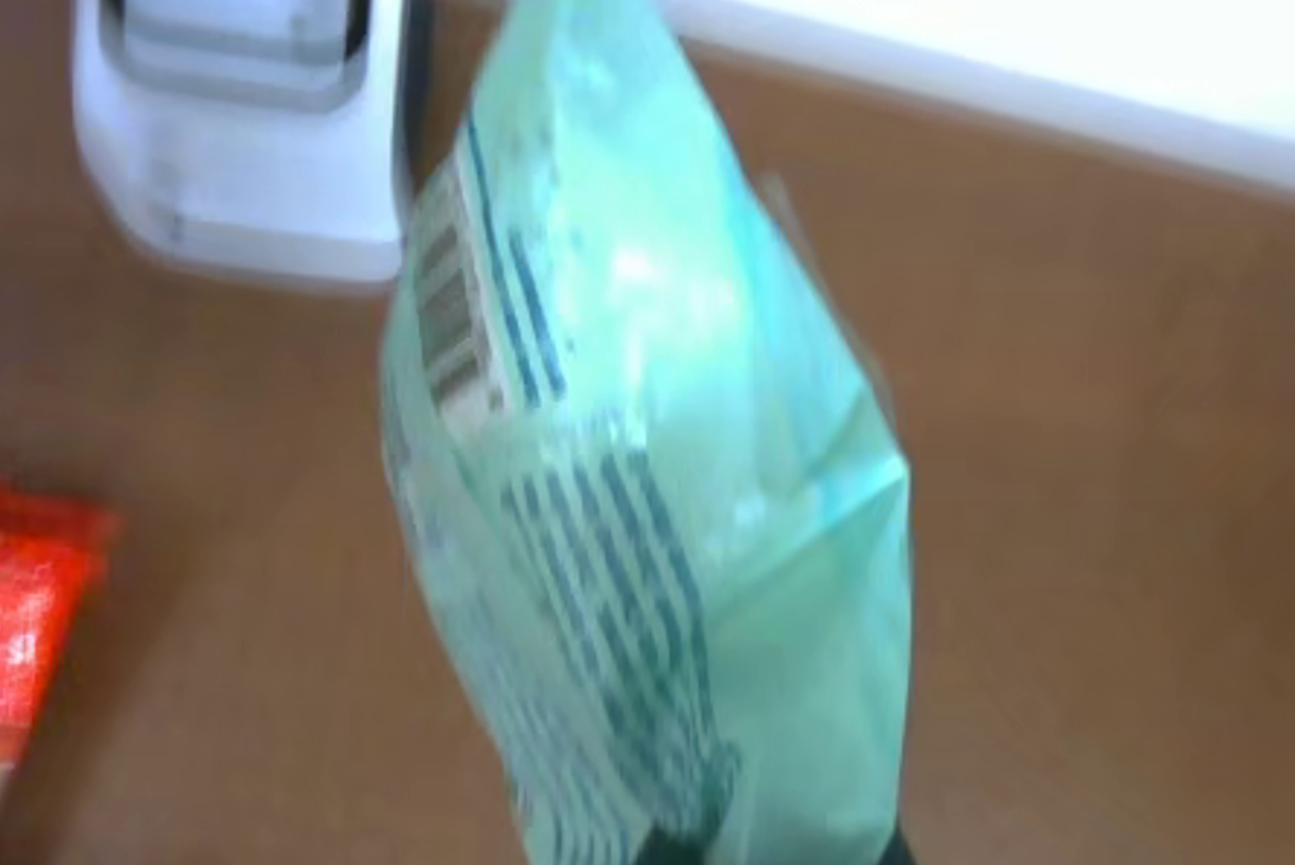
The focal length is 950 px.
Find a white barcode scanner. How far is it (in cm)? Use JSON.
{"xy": [251, 85], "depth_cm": 27.9}
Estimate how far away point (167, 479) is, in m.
0.301
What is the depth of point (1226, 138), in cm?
39.6
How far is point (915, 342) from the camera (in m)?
0.353
